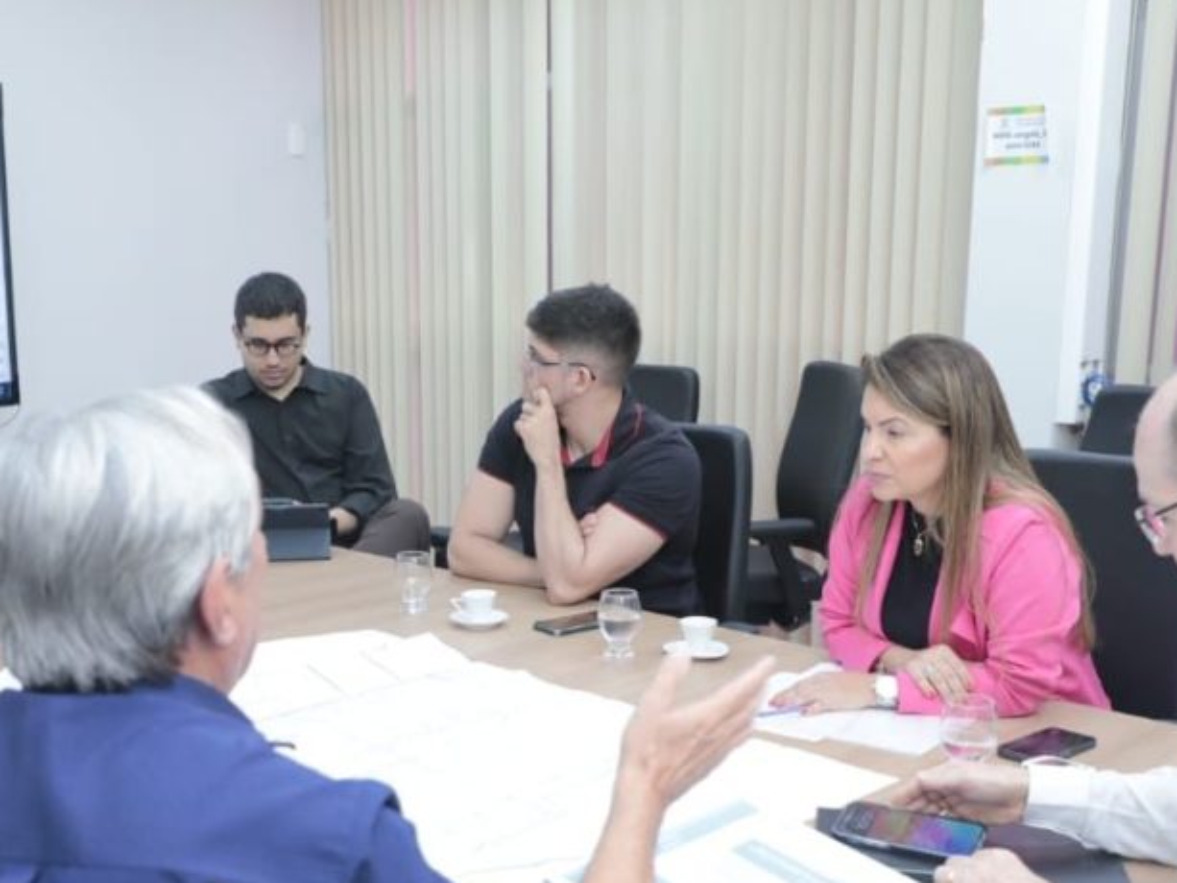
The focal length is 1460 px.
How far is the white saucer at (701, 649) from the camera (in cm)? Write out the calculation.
Opposite edges: (664, 650), (730, 650)
Physical size: about 11.0 cm
Apparent size = 730 - 664 = 66 px
Distance from the camera = focal length * physical size / apparent size = 1460 * 11.0 / 66 = 243.3 cm
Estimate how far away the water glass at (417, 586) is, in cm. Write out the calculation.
Opposite edges: (414, 549), (419, 616)
Physical size: about 13.1 cm
Apparent size = sqrt((419 - 414)^2 + (616 - 549)^2) = 67 px
Distance from the camera = focal length * physical size / apparent size = 1460 * 13.1 / 67 = 285.5 cm
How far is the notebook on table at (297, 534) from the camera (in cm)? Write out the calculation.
Opposite edges: (262, 528), (332, 528)
Physical size: about 16.1 cm
Apparent size = 332 - 262 = 70 px
Distance from the camera = focal length * physical size / apparent size = 1460 * 16.1 / 70 = 335.8 cm
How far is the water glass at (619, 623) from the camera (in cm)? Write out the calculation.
Opposite edges: (619, 587), (619, 660)
Physical size: about 12.2 cm
Apparent size = 660 - 587 = 73 px
Distance from the camera = focal length * physical size / apparent size = 1460 * 12.2 / 73 = 244.0 cm
